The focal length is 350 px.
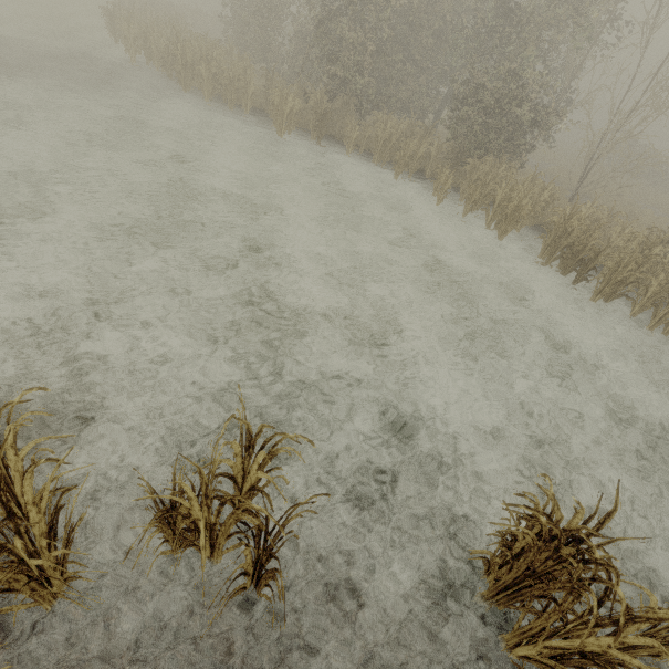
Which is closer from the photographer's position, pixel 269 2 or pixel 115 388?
pixel 115 388

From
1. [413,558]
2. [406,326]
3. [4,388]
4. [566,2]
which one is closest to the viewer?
[413,558]

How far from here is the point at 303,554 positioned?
12.0 feet

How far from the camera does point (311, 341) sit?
6.16 meters

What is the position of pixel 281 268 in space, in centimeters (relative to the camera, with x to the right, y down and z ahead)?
(-115, -143, 769)

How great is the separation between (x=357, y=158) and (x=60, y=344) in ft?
45.4

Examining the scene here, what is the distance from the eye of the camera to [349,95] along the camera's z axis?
15.8 meters

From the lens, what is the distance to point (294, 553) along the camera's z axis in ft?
12.0

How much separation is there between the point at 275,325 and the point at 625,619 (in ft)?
17.5

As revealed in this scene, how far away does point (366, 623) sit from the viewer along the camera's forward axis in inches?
131

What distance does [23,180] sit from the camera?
7.83 m

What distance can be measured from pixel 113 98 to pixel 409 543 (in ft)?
56.1

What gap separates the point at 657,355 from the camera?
8.65 m

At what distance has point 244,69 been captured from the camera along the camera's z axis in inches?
625

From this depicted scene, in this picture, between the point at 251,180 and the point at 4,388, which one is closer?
the point at 4,388

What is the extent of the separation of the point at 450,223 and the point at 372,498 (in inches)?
413

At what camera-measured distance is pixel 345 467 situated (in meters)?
4.52

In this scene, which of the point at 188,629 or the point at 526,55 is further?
the point at 526,55

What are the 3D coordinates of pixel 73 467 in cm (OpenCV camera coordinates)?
(-277, 141, 380)

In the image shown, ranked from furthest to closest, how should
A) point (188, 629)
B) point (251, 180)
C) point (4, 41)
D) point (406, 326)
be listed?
1. point (4, 41)
2. point (251, 180)
3. point (406, 326)
4. point (188, 629)

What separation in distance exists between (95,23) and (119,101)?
19.4 metres

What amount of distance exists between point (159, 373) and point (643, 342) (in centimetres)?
1116

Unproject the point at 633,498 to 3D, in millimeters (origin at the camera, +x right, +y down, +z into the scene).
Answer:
(4483, 2458, 5207)
